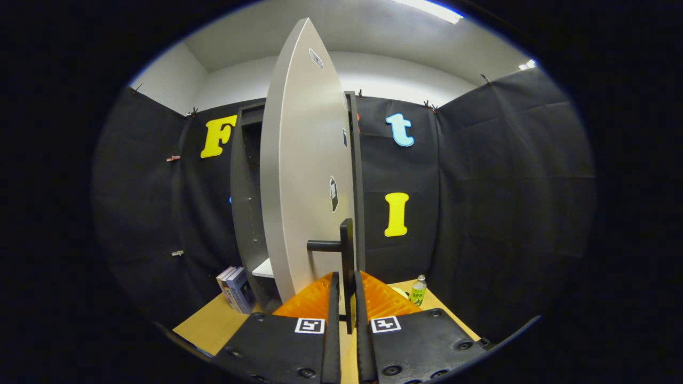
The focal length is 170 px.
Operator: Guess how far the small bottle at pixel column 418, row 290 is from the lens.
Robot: Around 54.8 cm
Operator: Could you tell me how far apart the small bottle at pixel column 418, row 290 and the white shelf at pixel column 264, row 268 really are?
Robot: Around 57.3 cm
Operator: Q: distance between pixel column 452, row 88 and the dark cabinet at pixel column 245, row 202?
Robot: Around 193.6 cm
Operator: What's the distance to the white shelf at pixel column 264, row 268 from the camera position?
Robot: Around 49.1 cm
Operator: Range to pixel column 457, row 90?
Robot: Around 112.7 cm
